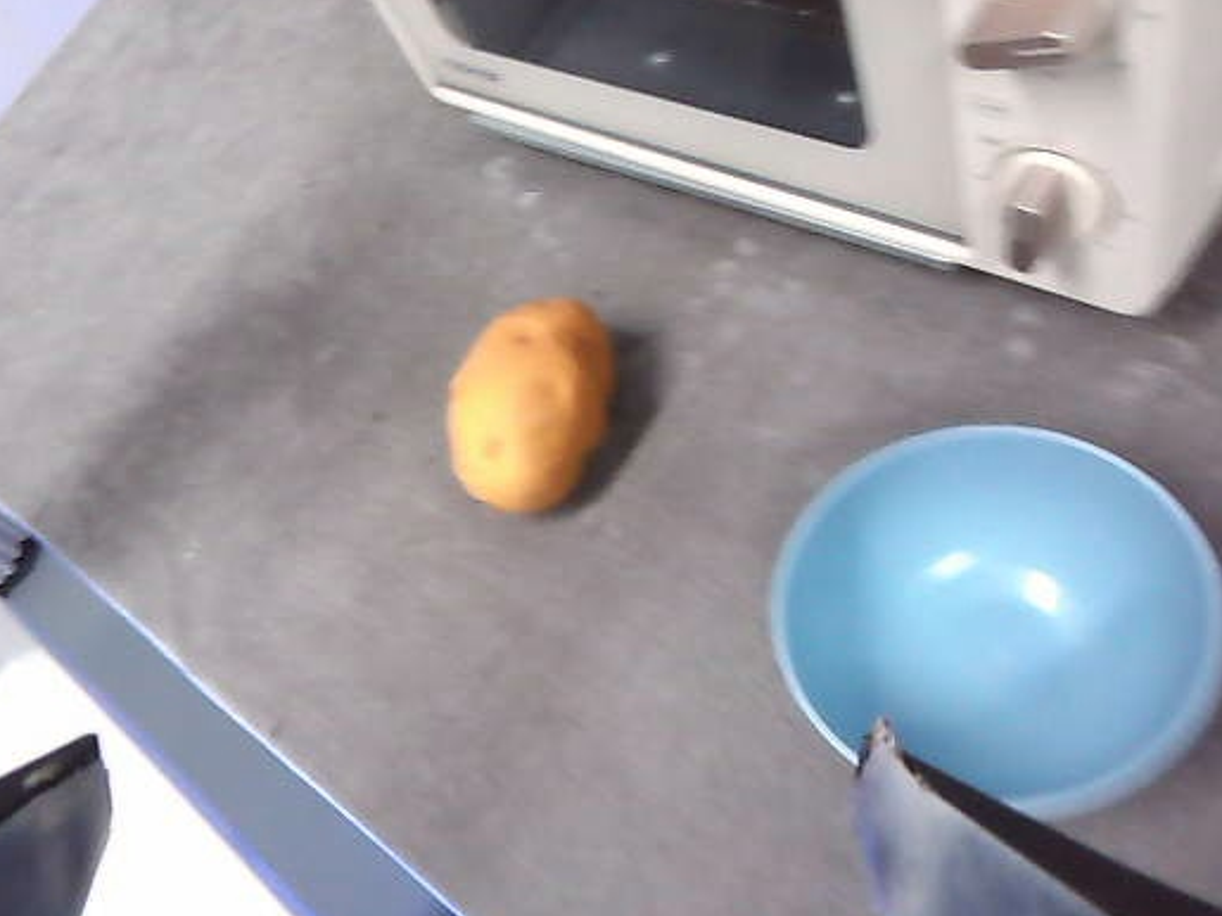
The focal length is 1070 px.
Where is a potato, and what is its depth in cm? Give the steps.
Position in the image: (532, 406)
Edge pixels: (512, 510), (547, 299)
Size in the image = √((547 - 512)² + (510 - 299)²) = 214 px
Actual size ≈ 8.9 cm
Depth = focal length · actual size / size in the image = 1070 · 8.9 / 214 = 44.5 cm
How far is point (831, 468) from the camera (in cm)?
41.8
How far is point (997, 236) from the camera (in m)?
0.369
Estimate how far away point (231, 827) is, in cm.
47.8
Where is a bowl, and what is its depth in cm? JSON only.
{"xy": [995, 608], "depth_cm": 36.9}
